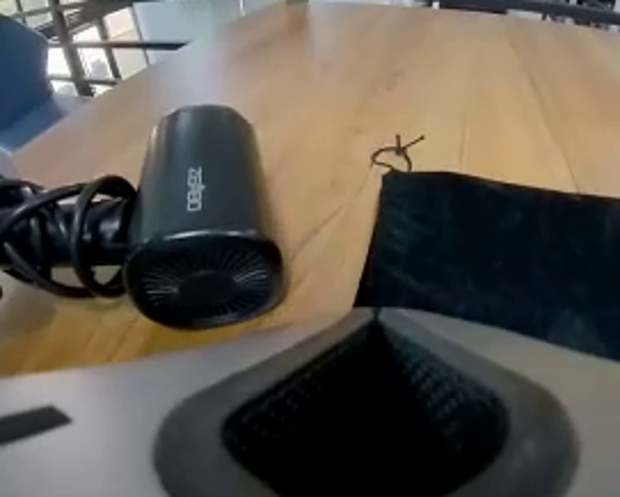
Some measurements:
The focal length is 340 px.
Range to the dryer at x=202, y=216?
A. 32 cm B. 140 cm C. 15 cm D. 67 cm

C

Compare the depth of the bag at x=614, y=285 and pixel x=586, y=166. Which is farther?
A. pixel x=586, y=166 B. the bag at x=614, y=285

A

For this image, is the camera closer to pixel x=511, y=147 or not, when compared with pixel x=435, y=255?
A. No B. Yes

A

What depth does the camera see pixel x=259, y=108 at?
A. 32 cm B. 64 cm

A

